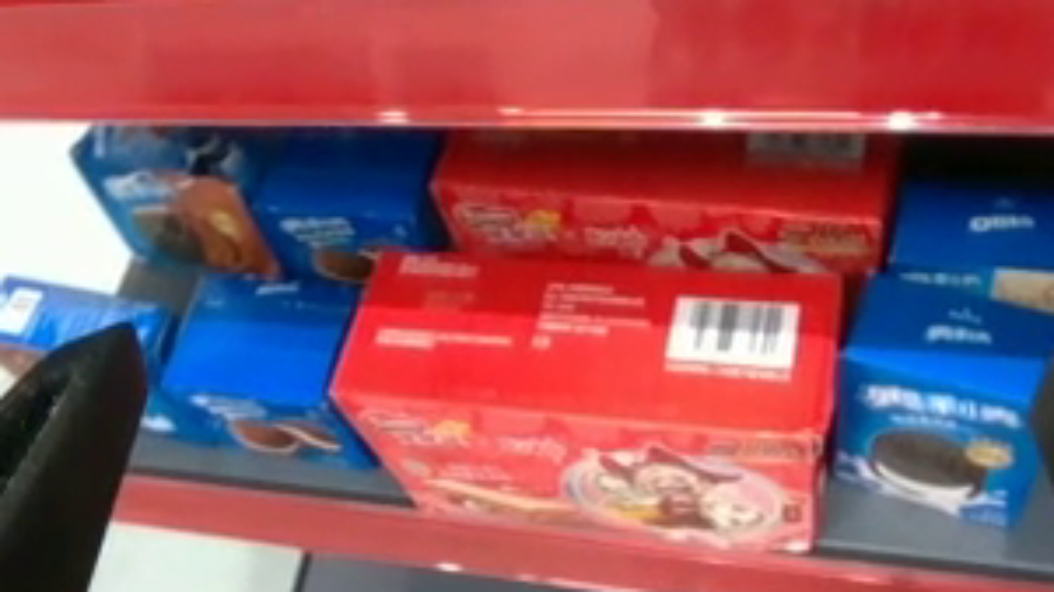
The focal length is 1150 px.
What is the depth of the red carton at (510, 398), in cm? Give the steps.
Physical size ~ 23.7 cm
Endpoints: (334, 390), (827, 414)
Apparent size = sqrt((827 - 334)**2 + (414 - 390)**2) = 494 px
Distance from the camera = focal length * physical size / apparent size = 1150 * 23.7 / 494 = 55.2 cm
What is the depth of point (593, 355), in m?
0.545
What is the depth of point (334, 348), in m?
0.657
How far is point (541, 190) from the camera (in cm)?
59.3
